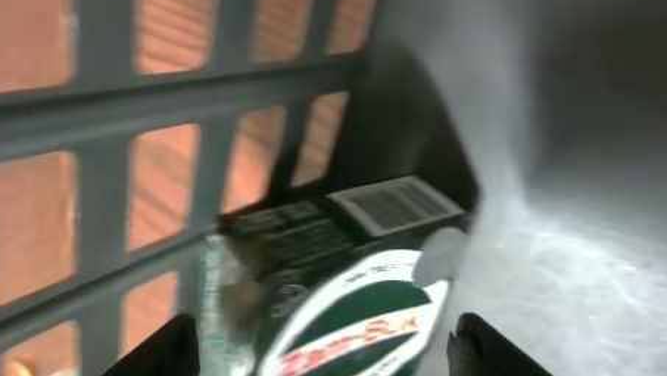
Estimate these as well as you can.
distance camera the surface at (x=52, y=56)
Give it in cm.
6.1 cm
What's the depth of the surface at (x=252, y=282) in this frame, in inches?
3.7 in
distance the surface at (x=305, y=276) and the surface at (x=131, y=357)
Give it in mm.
35 mm
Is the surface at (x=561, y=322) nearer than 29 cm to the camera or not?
yes
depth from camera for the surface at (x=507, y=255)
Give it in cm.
13.1 cm
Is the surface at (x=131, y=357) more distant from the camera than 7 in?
no
